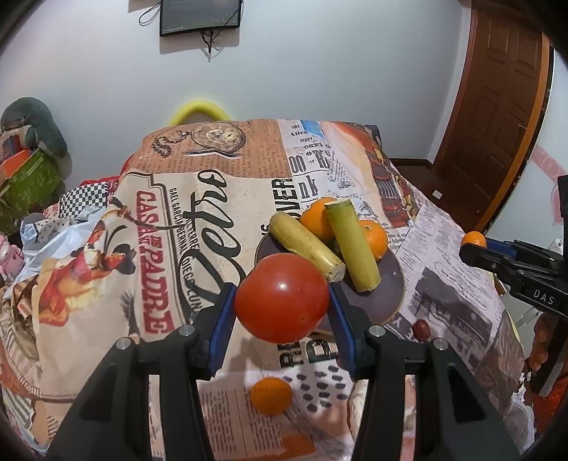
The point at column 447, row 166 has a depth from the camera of 167.7 cm.
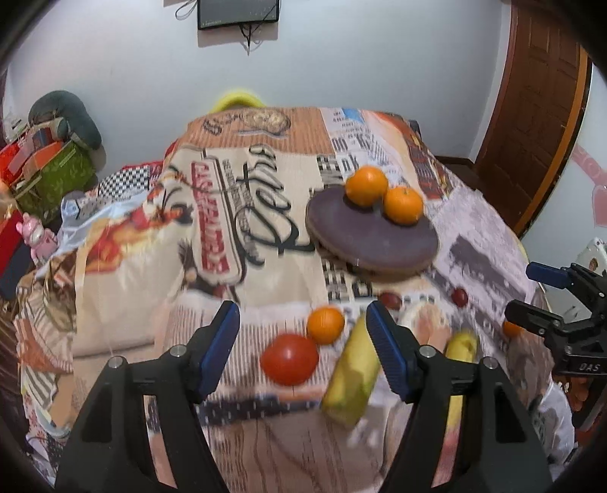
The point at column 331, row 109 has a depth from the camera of 59.8 cm.
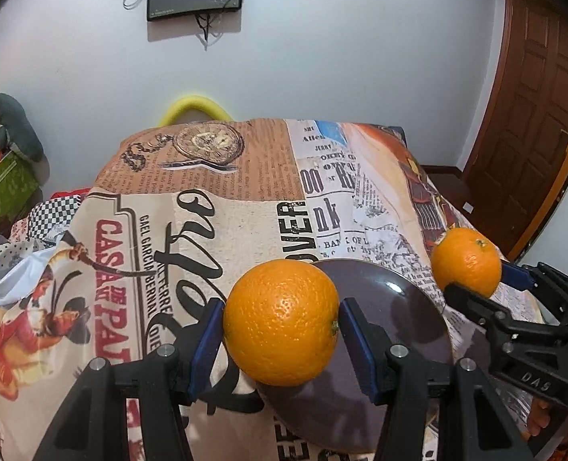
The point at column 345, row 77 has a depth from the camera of 109.9 cm.
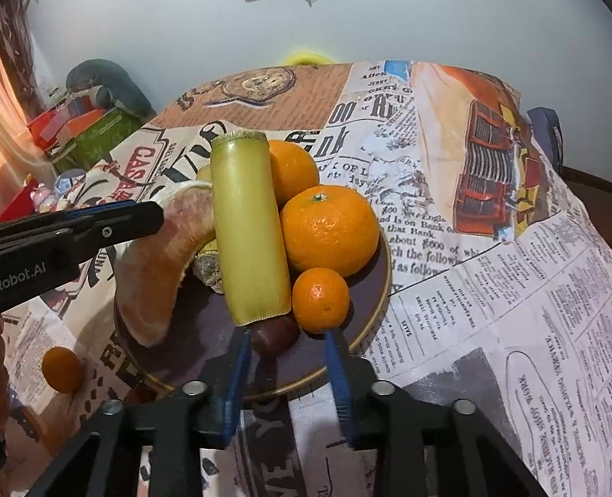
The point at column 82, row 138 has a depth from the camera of 95.5 cm.
